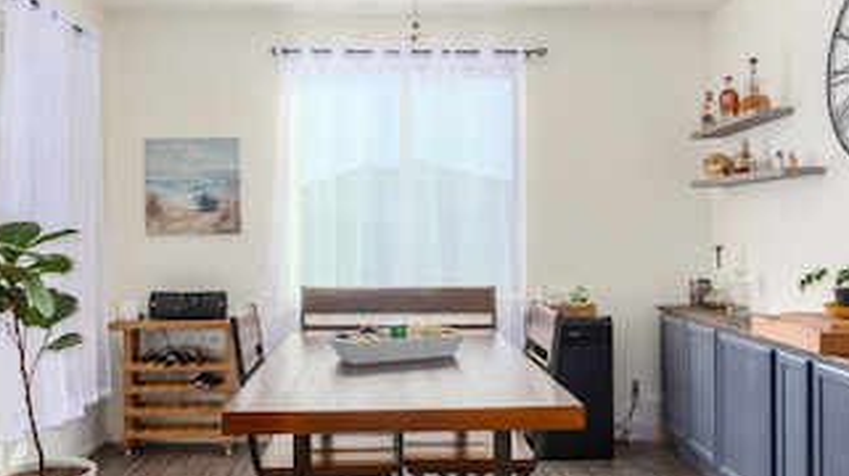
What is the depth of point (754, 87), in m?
4.279
